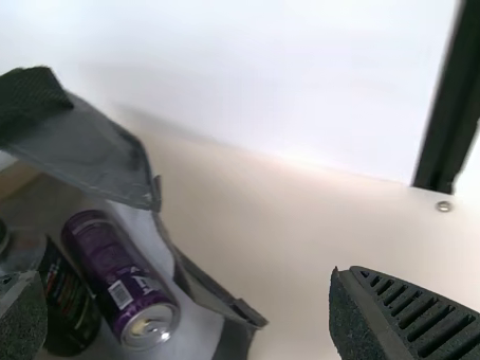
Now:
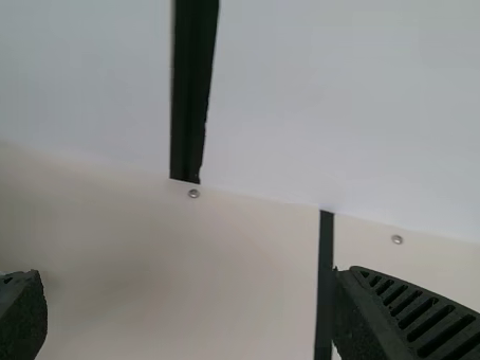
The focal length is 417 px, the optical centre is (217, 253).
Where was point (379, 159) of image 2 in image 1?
out of view
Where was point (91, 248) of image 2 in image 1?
[320, 266]
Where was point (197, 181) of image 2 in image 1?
[449, 191]
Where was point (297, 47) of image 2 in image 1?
out of view
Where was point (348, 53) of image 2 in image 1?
out of view
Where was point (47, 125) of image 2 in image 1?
[275, 127]
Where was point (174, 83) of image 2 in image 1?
[447, 70]
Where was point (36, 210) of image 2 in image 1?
[261, 219]
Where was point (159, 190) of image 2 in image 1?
[396, 200]
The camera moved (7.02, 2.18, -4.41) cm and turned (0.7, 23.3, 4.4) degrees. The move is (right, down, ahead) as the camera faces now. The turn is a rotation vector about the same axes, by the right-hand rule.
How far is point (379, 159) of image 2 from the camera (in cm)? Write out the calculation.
Same point in image 1: out of view, so can't triangulate
Depth ≈ 44.9 cm
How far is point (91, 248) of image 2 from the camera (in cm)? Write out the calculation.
Same point in image 1: (320, 266)
Lens distortion: small
Without the rotation = (320, 266) rotated by (-0.7, -23.3, -4.4) degrees = (149, 270)
Shift in x = 149 − 91 = 58 px
Pixels from centre = 149 − 217 = -68 px
Depth = (focal length × move right − pixels from centre × move ahead) / shift = (417 × 7.02 − (-68) × (-4.41)) / 58 = (2927.34 − 299.88) / 58 = 2627.46 / 58 = 45.3 cm
